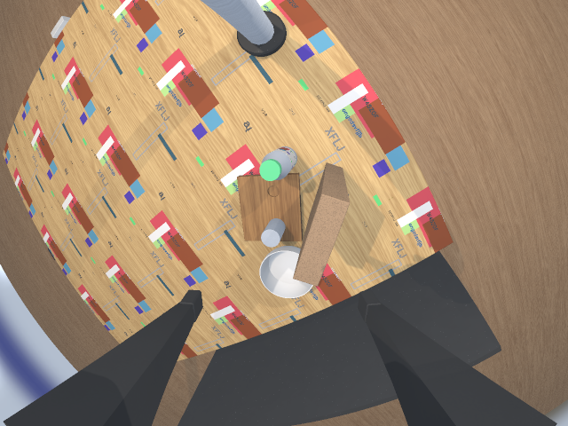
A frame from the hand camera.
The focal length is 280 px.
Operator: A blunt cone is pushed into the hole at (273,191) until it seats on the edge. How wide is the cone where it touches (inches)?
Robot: 0.9 in.
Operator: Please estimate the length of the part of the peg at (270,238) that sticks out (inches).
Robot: 2.2 in.
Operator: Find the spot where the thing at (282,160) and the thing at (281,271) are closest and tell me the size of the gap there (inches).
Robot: 5.7 in.
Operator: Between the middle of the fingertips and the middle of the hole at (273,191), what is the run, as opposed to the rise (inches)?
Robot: 3.7 in.
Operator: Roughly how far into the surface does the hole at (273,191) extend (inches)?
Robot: 0.2 in.
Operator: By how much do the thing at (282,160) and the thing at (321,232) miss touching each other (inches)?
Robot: 2.1 in.
